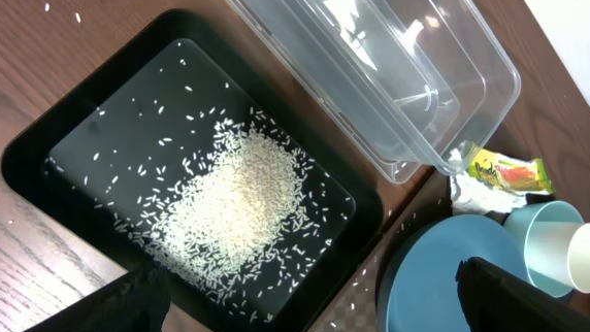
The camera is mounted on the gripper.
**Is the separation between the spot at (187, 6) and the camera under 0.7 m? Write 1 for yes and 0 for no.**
1

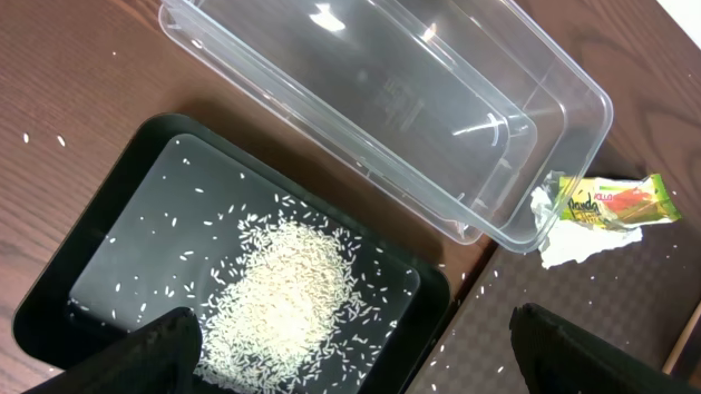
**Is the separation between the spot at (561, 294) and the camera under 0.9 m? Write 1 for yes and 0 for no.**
1

